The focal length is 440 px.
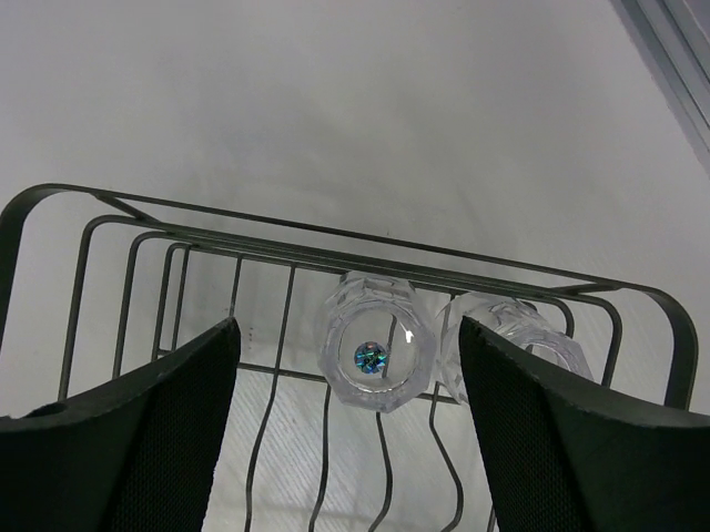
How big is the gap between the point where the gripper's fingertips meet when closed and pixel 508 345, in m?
0.06

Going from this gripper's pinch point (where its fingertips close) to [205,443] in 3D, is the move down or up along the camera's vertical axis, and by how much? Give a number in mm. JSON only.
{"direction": "down", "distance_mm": 26}

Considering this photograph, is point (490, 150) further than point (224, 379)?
Yes

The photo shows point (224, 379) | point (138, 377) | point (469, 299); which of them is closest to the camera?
point (138, 377)

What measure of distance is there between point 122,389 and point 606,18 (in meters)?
0.31

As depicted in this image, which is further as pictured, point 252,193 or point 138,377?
point 252,193

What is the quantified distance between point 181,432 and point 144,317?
0.19 meters

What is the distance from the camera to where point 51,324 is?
26.7 cm

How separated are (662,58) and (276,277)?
0.871 feet

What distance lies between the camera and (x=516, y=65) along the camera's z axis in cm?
25.4

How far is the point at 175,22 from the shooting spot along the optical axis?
0.839ft

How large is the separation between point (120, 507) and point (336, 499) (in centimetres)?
21.5

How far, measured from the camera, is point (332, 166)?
25.9 centimetres

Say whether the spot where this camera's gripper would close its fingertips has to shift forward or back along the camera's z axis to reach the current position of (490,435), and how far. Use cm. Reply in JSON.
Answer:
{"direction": "back", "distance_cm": 3.7}

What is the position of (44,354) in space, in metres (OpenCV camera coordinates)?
(-0.192, 0.054, 0.268)

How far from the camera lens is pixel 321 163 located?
0.26 meters

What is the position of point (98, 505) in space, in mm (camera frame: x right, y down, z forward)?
(-40, 38, 68)

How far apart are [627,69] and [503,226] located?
0.387ft

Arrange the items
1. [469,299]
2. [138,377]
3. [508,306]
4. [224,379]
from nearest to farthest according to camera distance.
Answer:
[138,377] → [224,379] → [508,306] → [469,299]

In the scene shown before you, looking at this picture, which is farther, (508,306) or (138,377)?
(508,306)

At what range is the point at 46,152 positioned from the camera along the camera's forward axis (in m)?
0.26

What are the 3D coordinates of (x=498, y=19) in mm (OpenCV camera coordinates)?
(86, -146, 253)

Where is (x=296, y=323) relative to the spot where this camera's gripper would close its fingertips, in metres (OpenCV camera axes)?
(-0.032, 0.013, 0.111)

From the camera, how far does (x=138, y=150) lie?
26.0cm

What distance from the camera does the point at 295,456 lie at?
26.1cm

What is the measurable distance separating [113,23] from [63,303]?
0.17 metres

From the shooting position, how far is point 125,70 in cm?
25.8
